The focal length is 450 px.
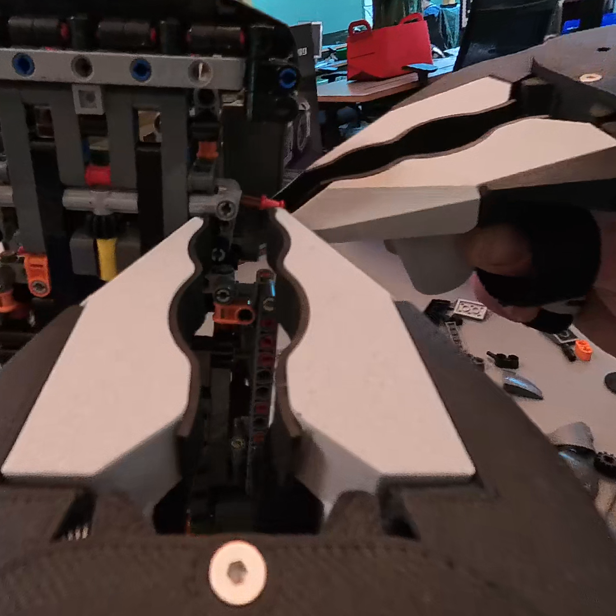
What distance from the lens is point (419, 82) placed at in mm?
2282

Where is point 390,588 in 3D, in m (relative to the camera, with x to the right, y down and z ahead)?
(0.008, 0.029, 0.054)

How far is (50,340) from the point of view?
80 mm

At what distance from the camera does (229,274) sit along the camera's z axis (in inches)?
5.91

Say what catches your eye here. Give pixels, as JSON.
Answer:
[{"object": "red pin", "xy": [261, 201]}]

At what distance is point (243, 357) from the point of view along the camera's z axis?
0.165m

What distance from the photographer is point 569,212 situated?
0.147 m

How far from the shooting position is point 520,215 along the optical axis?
0.145m

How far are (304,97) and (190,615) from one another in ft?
1.936

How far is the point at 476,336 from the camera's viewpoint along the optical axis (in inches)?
16.11

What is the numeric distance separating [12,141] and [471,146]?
0.139m

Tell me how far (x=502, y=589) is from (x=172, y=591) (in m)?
0.035

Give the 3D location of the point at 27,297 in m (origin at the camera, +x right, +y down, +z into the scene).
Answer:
(-0.096, -0.004, 0.142)

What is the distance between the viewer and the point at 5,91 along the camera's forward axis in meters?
0.108
